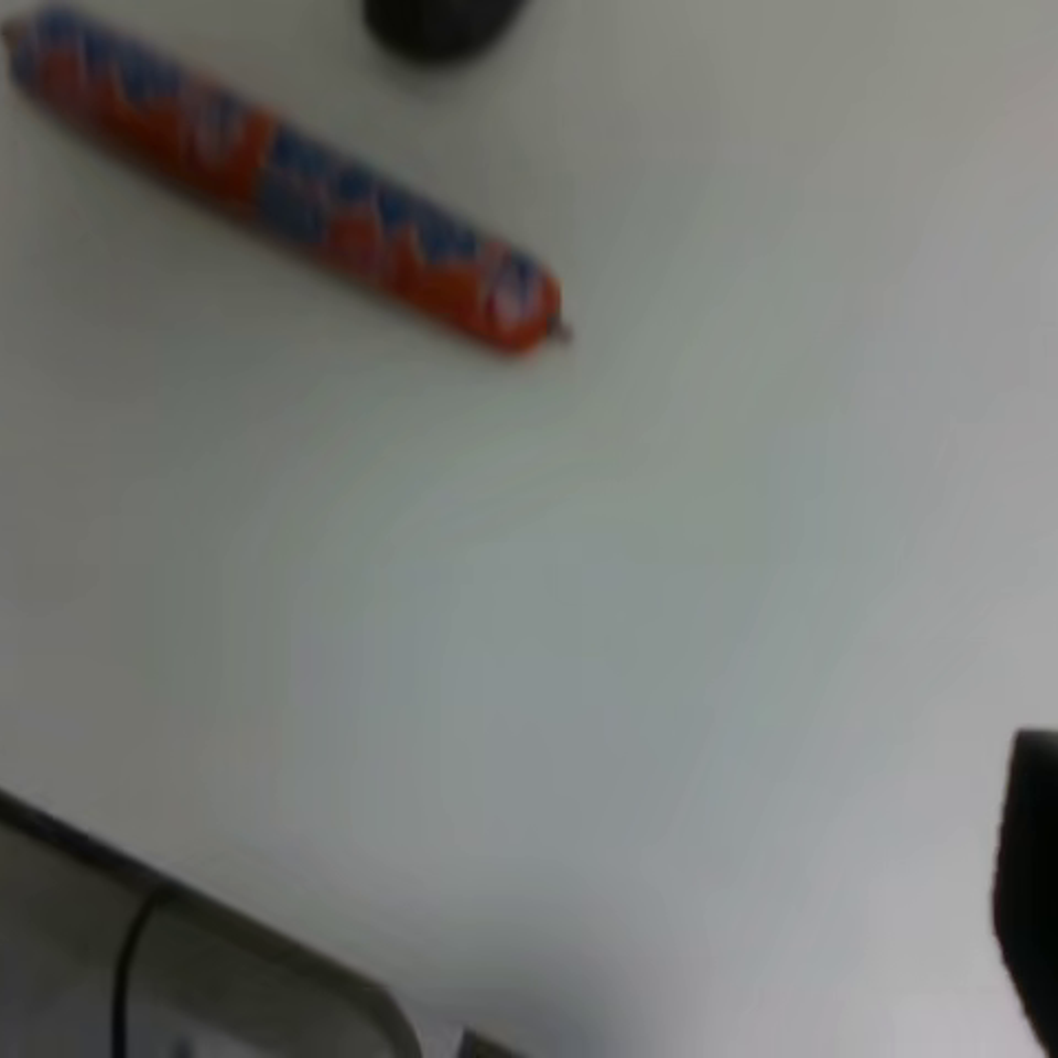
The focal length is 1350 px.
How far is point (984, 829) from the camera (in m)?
0.36
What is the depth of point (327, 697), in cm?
36.9
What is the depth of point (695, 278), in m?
0.37
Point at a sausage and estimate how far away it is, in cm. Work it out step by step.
Location: (285, 184)
Edges: (260, 227), (308, 137)
Size in pixels = √((308 − 260)² + (227 − 137)²) = 102 px
Physical size ≈ 2.6 cm
Depth = focal length × physical size / size in pixels = 1350 × 2.6 / 102 = 34.4 cm
